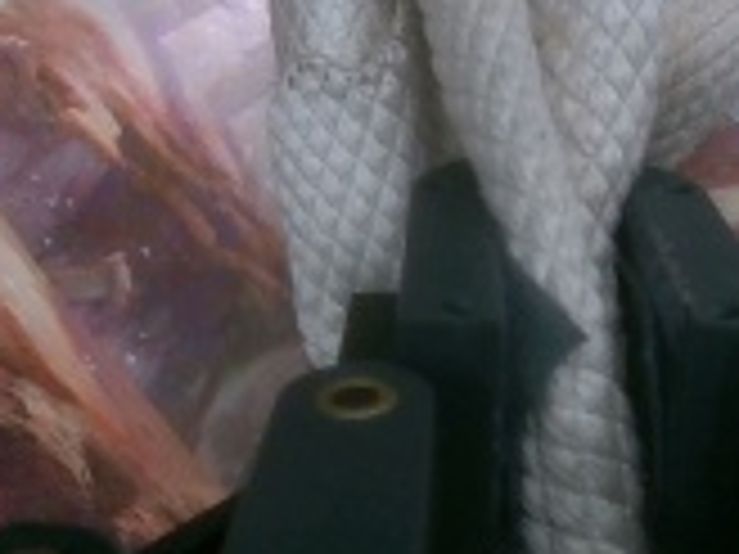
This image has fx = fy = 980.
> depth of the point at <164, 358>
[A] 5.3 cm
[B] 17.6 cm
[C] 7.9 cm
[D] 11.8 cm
D
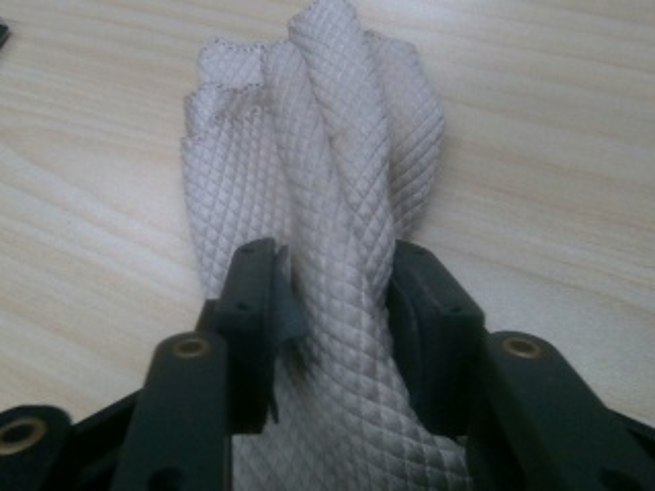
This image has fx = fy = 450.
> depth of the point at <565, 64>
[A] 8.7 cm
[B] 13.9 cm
B
